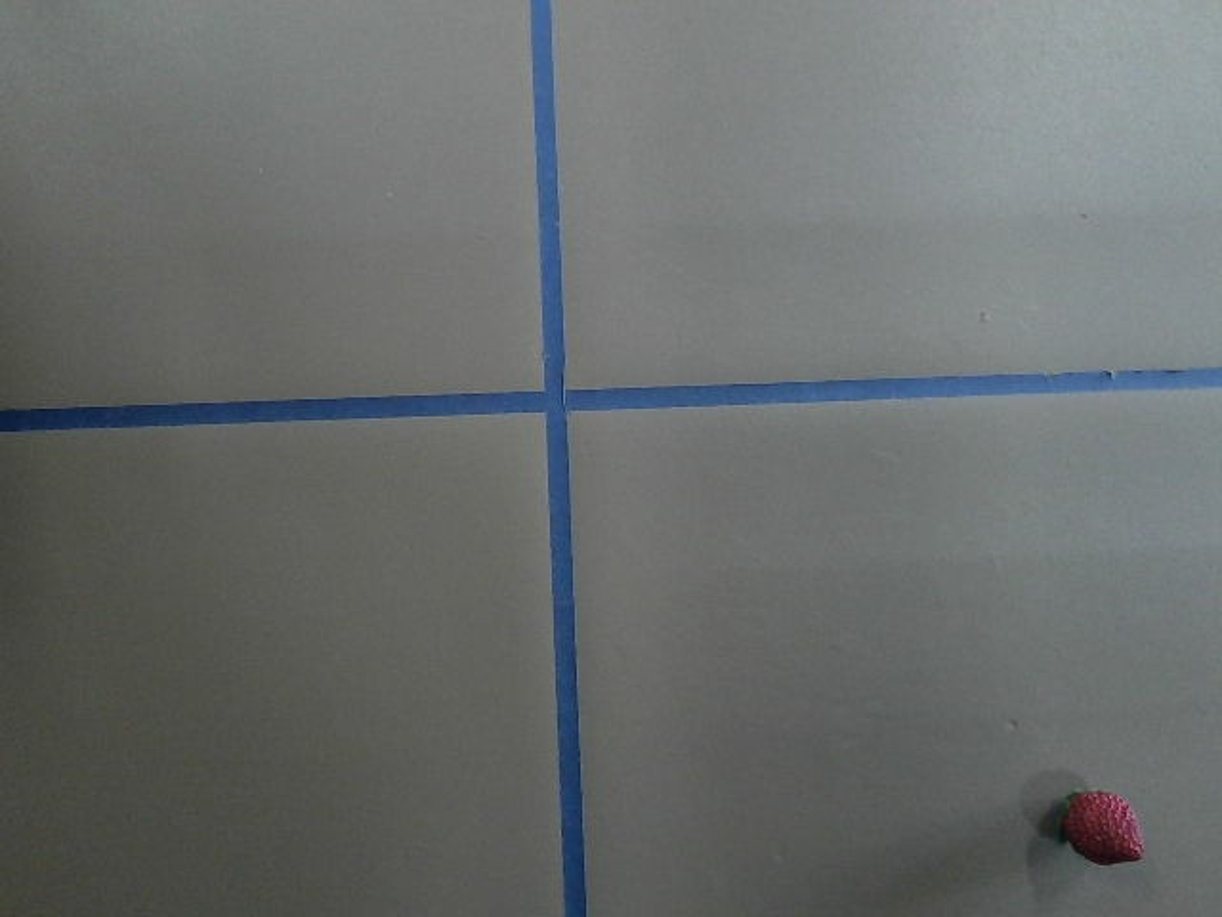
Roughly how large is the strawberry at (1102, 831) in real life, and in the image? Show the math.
True span ≈ 3.0 cm
Edges: (1102, 791), (1102, 864)
Apparent span = 864 - 791 = 73 px
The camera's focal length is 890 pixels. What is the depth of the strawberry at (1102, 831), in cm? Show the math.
Depth = focal length * true span / apparent span = 890 * 3.0 / 73 = 36.6 cm
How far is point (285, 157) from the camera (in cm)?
41.4
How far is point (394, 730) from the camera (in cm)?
40.0
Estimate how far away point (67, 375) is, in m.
0.404
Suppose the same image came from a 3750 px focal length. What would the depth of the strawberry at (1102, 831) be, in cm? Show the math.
Depth = focal length * true span / apparent span = 3750 * 3.0 / 73 = 154.1 cm
